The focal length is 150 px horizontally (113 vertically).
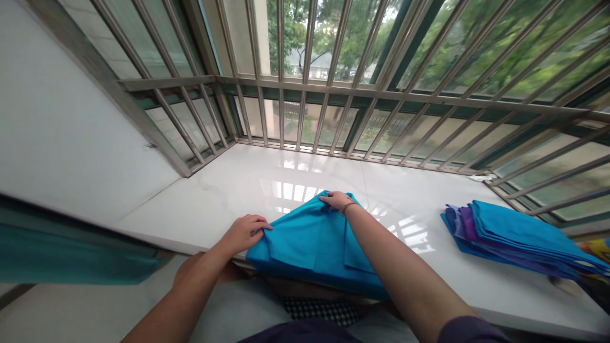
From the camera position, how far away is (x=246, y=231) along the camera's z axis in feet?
1.36

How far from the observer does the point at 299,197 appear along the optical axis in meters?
1.46

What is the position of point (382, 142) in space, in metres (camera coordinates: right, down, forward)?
(2.314, -0.902, 4.189)

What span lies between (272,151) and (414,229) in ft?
6.48

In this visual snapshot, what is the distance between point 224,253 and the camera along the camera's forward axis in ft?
1.20

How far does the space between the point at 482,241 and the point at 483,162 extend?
0.65 metres

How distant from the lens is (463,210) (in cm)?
51.5

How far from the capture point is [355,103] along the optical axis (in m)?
0.66

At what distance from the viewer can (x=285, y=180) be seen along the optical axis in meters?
1.25

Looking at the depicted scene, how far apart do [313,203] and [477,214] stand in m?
0.52

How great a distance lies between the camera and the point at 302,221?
502 mm

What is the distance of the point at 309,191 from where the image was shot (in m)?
1.31

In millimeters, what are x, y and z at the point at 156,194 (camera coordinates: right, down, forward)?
(-543, 140, 554)

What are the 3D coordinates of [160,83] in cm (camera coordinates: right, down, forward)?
(-40.8, -32.2, 42.9)

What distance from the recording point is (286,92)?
679 millimetres
